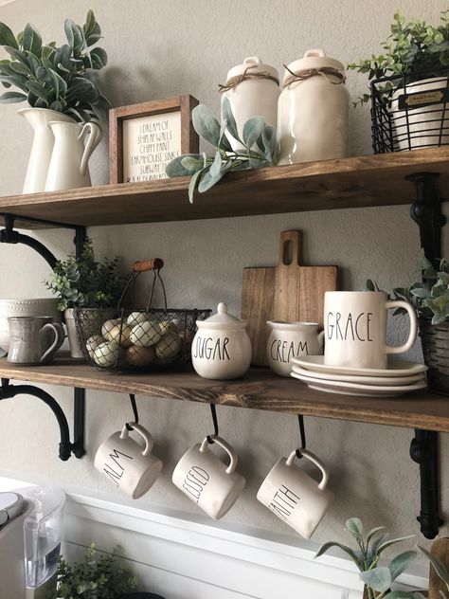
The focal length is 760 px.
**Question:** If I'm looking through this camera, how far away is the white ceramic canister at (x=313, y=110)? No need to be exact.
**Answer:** 115 centimeters

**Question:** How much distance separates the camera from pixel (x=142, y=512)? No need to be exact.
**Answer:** 148 centimeters

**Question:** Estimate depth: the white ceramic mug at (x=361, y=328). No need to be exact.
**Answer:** 110 centimeters

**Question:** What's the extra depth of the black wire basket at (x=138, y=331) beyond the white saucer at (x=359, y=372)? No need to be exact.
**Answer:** 18 centimeters

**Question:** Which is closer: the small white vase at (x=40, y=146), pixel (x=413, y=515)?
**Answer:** Pixel (x=413, y=515)

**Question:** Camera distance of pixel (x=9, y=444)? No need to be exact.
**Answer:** 170 centimeters

